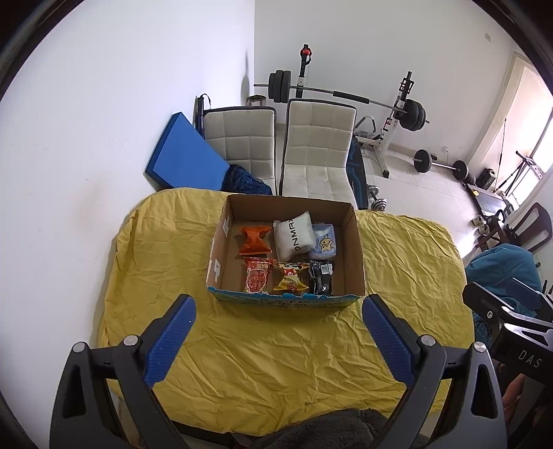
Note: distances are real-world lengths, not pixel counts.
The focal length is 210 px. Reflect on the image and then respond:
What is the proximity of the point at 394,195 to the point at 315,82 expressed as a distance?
118.1 cm

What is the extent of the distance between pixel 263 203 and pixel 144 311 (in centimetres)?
39.5

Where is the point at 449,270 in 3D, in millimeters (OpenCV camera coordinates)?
(576, 125, 534)

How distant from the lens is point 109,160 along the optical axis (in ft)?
1.27

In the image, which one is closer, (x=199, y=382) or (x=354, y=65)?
(x=199, y=382)

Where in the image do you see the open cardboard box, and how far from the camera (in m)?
(355, 242), 0.481 m

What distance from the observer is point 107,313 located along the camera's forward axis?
357 millimetres

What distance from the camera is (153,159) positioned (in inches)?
21.80

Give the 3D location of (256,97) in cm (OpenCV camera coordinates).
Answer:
(-18.9, -114.9, 153.2)

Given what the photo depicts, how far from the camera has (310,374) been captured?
37.1 centimetres

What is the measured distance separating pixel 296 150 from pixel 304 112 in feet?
0.74

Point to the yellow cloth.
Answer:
(276, 352)

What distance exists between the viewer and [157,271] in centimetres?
45.8

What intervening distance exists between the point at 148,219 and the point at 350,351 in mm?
621

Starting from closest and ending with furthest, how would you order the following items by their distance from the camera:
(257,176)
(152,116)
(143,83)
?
(143,83) → (152,116) → (257,176)

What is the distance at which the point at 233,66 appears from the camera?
103.6 cm

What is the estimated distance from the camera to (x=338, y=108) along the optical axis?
0.90m

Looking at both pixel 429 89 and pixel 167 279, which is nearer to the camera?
pixel 167 279

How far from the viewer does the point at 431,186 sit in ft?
5.64
